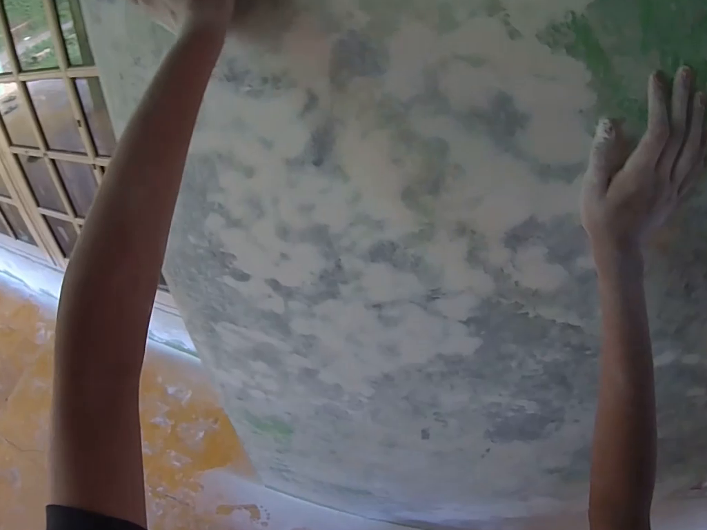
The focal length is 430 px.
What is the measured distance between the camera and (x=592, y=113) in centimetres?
28.6

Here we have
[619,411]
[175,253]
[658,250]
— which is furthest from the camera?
[175,253]

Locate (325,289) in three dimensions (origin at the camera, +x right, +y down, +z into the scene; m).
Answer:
(-0.034, 0.030, 0.528)

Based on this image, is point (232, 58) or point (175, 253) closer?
point (232, 58)

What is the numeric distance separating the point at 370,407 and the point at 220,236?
424mm

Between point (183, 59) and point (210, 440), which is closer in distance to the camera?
point (183, 59)

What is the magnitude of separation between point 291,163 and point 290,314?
9.93 inches

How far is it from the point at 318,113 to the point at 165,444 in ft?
6.078

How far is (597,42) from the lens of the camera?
245 mm

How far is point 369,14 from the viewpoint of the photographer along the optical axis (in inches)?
10.91

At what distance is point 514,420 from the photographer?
2.159 ft

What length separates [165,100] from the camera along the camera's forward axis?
250 millimetres

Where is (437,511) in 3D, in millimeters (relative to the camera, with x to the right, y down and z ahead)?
(302, 833, 1241)

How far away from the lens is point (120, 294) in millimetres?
236

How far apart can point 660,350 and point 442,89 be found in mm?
453

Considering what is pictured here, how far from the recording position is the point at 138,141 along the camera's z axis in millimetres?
239

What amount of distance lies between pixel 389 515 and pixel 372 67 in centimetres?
159.5

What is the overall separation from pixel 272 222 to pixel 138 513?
335mm

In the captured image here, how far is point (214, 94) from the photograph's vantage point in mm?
364

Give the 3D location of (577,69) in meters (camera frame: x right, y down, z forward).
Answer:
(0.175, -0.144, 0.264)

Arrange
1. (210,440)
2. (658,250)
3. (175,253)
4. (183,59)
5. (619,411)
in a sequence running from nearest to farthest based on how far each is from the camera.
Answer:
(183,59) < (619,411) < (658,250) < (175,253) < (210,440)

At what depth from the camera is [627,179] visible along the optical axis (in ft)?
0.917

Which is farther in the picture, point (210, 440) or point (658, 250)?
point (210, 440)
